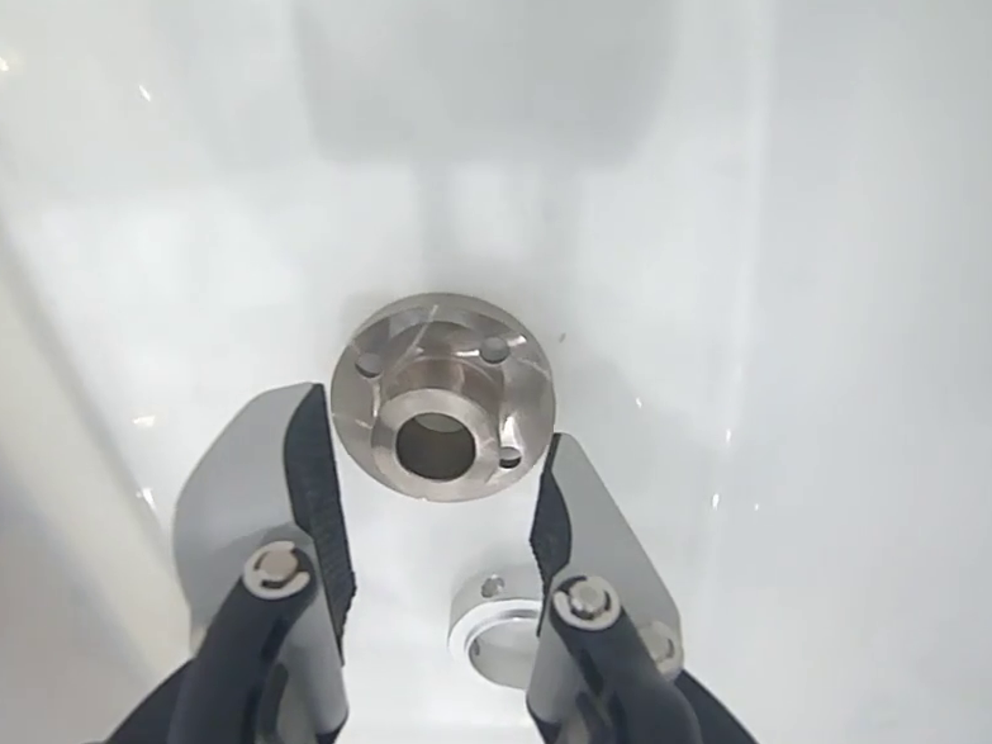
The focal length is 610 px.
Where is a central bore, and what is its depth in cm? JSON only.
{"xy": [436, 448], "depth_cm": 13.6}
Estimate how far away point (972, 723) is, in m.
0.212
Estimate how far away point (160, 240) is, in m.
0.143
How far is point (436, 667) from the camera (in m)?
0.226
